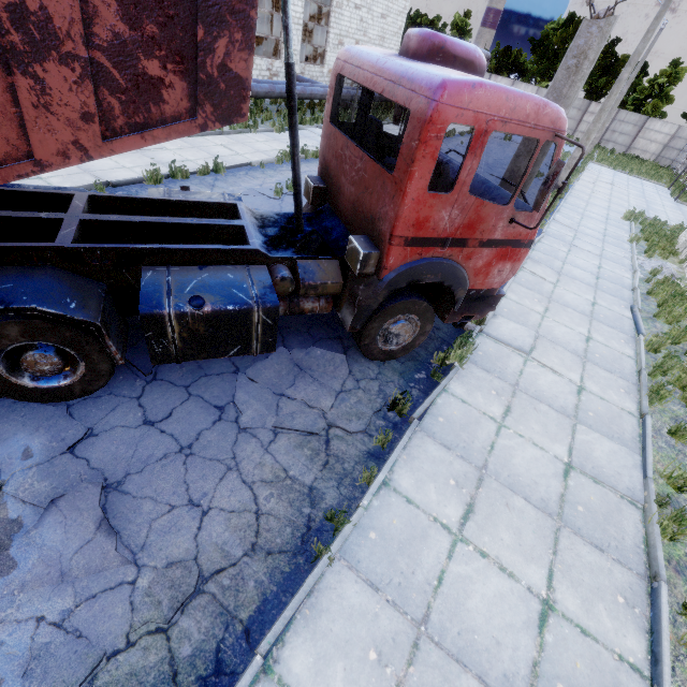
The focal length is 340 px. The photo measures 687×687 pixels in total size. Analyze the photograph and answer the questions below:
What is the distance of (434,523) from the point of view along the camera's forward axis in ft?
12.8

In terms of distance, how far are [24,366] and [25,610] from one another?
2.19 metres

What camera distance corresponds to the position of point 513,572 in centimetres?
367

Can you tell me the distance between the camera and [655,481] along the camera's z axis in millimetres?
4988

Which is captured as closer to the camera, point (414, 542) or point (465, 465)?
point (414, 542)

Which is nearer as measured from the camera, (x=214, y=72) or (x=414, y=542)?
(x=214, y=72)

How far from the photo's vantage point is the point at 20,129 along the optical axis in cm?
223

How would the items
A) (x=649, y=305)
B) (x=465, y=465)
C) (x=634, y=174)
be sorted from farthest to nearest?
(x=634, y=174)
(x=649, y=305)
(x=465, y=465)

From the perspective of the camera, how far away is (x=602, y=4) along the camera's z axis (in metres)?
76.8

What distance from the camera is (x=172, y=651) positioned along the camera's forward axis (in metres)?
2.73

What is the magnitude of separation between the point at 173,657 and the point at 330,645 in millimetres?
1255

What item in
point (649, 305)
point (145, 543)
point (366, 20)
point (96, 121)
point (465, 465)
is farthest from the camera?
point (366, 20)

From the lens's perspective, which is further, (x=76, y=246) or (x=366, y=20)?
(x=366, y=20)

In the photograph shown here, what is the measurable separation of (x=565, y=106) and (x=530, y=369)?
412 centimetres

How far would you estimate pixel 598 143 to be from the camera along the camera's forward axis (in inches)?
1502

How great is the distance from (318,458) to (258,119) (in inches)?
694

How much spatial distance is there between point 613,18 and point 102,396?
788cm

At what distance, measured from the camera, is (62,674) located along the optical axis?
2.50 m

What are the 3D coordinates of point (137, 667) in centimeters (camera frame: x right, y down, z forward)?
(-158, 248, 263)

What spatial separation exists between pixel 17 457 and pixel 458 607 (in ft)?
15.3

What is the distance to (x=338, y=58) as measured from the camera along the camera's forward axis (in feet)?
15.7

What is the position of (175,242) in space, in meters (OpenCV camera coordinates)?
(-2.18, -1.32, 4.46)

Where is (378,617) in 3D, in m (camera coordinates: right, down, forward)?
(0.32, 2.52, 3.16)
